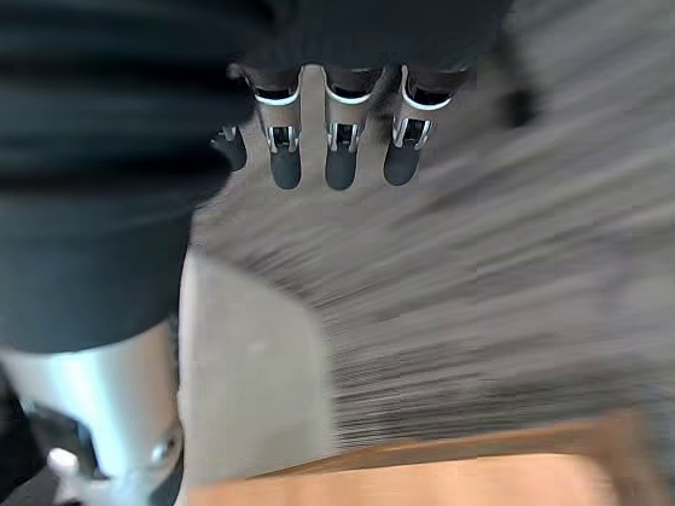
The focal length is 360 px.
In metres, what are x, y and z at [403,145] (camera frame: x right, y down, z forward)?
(0.026, -0.043, 0.149)

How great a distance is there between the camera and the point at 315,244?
1.17m

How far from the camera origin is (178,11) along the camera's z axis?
4.4 centimetres

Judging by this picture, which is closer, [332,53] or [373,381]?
[332,53]

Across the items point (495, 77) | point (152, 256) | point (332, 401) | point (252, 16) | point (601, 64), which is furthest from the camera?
point (332, 401)

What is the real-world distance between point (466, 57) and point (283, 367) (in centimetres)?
91.0

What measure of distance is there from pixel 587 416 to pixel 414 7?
0.77 m

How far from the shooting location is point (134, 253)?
2.43 inches

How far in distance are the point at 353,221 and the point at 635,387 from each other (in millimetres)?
705

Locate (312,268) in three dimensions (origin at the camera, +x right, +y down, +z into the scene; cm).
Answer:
(-8.2, 5.1, 116.6)

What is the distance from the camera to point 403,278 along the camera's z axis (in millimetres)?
932

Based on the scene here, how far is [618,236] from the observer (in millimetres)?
659

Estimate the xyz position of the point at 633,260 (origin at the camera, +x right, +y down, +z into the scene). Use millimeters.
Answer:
(490, 12, 639)

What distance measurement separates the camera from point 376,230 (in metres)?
1.01

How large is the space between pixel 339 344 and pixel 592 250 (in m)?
0.63

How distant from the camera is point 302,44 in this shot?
70 millimetres

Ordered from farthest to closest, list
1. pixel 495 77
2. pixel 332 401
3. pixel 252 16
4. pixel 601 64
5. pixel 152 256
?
pixel 332 401, pixel 495 77, pixel 601 64, pixel 152 256, pixel 252 16

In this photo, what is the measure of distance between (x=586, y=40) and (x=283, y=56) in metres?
0.90

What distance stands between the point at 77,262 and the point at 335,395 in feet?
3.43

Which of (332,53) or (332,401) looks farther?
(332,401)

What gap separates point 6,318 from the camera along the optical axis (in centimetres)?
6.8

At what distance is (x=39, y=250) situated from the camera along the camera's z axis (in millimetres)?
60

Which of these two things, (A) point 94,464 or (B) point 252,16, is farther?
(A) point 94,464
